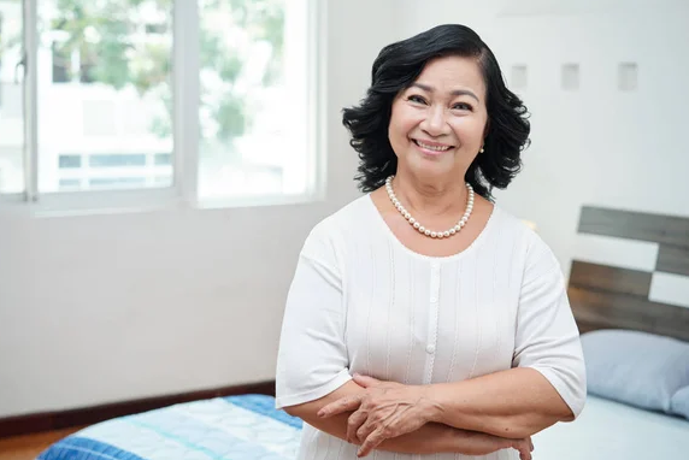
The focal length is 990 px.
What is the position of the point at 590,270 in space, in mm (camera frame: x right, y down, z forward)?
(969, 159, 3904)

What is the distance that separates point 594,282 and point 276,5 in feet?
6.52

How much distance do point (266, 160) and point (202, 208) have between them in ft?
1.62

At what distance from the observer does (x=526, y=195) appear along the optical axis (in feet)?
13.7

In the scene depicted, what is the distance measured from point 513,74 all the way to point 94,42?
1.77m

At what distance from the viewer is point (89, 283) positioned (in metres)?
4.10

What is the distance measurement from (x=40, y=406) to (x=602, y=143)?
250 centimetres

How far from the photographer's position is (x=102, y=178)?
4233 millimetres

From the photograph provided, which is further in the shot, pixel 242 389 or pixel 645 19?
pixel 242 389

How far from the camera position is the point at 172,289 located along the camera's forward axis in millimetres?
4331

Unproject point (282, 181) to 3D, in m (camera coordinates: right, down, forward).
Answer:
(-0.30, -0.24, 4.82)

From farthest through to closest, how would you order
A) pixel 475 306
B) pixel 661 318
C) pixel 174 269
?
pixel 174 269, pixel 661 318, pixel 475 306

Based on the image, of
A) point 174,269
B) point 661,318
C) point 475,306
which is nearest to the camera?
point 475,306

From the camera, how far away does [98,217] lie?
4.09 m

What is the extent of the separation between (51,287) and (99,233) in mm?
294

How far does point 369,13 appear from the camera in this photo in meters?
4.84

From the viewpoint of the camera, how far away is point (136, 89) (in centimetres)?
427

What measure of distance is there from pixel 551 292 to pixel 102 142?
304cm

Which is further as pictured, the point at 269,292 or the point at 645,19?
the point at 269,292

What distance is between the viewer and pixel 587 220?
3927 millimetres

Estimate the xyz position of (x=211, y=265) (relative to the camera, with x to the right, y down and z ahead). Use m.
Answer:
(-0.59, 0.16, 4.43)

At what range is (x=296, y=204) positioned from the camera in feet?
15.3

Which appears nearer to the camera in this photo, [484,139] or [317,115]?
[484,139]
